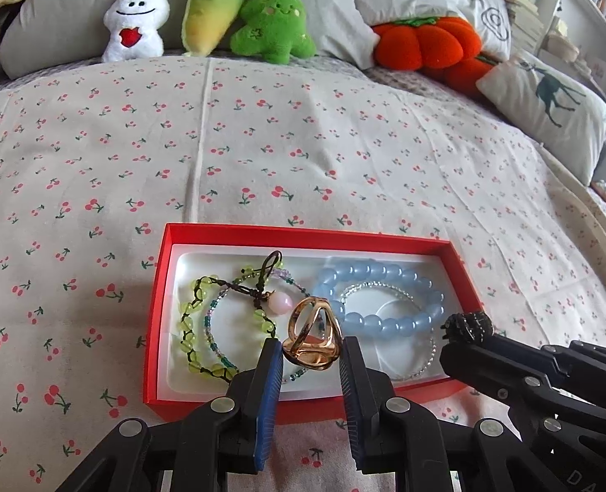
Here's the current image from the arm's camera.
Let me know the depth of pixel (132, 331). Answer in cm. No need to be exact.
15

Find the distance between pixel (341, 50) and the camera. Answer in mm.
614

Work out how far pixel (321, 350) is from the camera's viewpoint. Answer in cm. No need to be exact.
11

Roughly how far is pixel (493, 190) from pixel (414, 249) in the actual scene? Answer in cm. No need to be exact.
28

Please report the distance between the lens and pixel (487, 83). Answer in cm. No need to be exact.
60

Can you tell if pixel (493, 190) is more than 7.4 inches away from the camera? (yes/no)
Yes.

